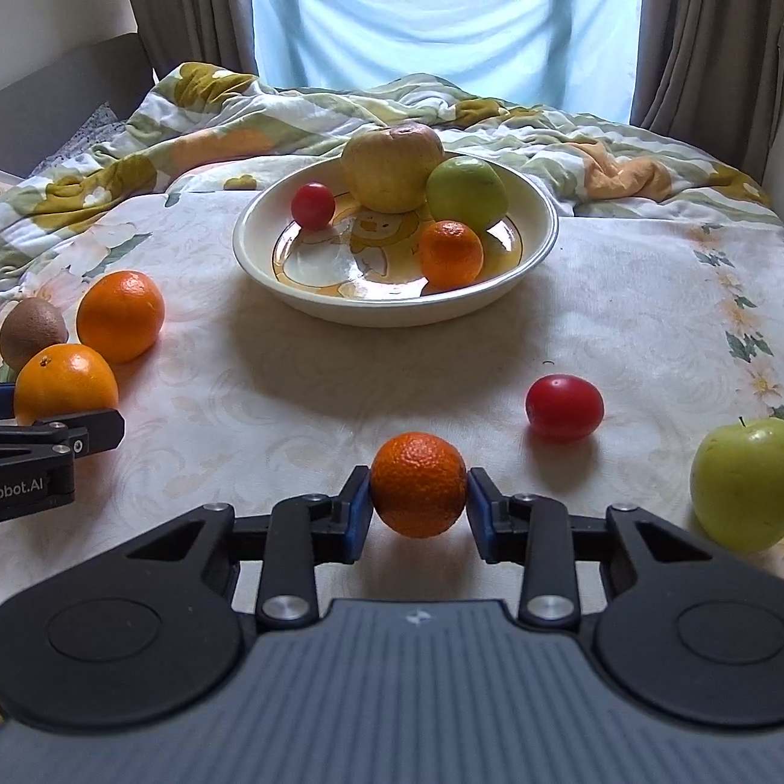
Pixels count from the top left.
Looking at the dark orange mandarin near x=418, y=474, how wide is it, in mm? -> roughly 27 mm
